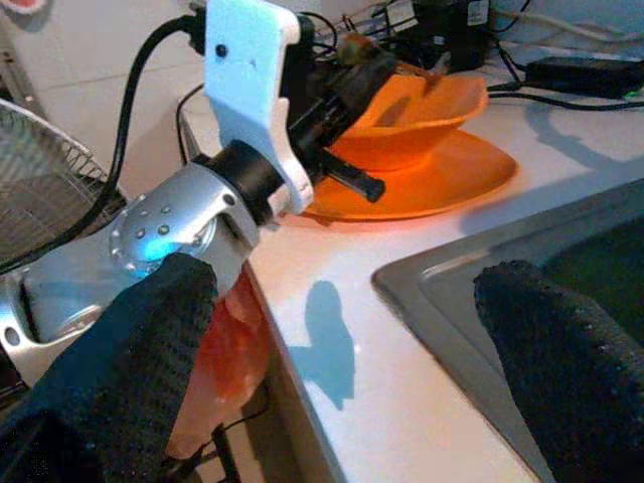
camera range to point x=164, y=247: 0.186m.
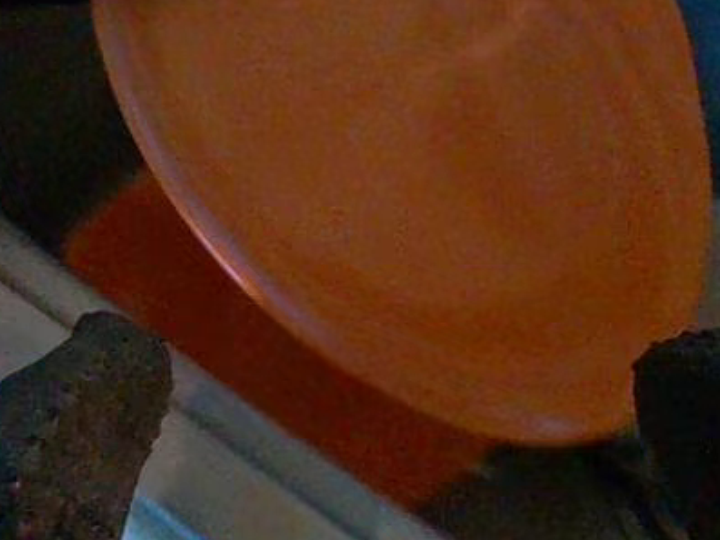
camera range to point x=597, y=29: 0.255m.
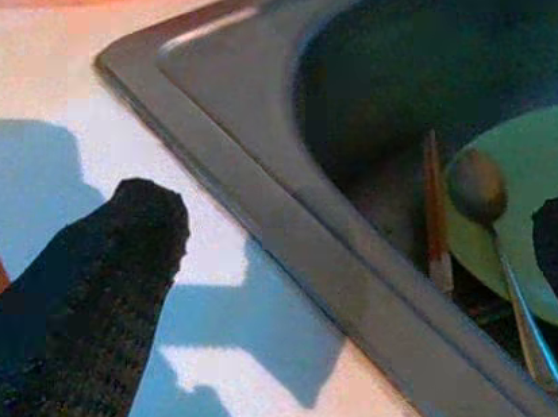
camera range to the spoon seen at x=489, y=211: 0.363m.
